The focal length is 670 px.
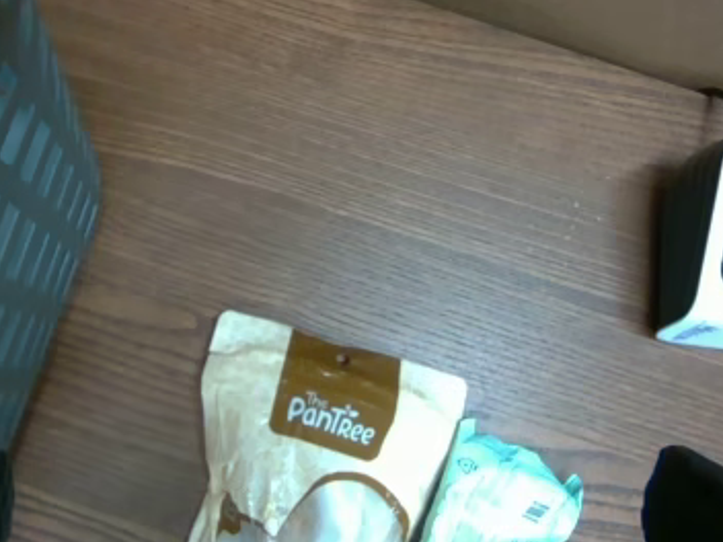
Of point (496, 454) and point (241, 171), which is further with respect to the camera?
point (241, 171)

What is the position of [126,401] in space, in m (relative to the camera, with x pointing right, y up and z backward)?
(-0.139, -0.077, -0.391)

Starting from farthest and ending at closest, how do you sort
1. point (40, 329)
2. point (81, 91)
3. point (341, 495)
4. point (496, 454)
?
point (81, 91) → point (496, 454) → point (341, 495) → point (40, 329)

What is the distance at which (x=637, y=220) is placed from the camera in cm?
44.8

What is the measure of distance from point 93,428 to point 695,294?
35.1cm

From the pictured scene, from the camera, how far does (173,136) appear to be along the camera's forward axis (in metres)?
0.421

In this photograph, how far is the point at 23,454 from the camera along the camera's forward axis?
14.91 inches

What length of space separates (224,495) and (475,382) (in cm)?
16.2

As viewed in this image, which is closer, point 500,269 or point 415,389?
point 415,389

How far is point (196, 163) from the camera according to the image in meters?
0.420

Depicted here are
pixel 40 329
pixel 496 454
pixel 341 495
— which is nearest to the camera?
pixel 40 329

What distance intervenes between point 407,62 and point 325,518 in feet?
0.956

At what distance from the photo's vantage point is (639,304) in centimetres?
43.8

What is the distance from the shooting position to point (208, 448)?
37.2 centimetres

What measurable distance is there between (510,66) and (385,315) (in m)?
0.193

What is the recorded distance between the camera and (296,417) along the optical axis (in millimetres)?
366

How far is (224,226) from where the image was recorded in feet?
1.363

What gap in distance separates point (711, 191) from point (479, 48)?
0.175 meters

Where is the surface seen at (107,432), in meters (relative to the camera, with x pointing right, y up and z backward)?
(-0.149, -0.094, -0.387)

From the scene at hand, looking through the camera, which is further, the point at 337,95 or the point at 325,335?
the point at 337,95

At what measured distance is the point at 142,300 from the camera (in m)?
0.402

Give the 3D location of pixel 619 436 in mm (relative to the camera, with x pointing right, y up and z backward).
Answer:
(157, -101, -422)

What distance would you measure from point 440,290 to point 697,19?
22.7 centimetres
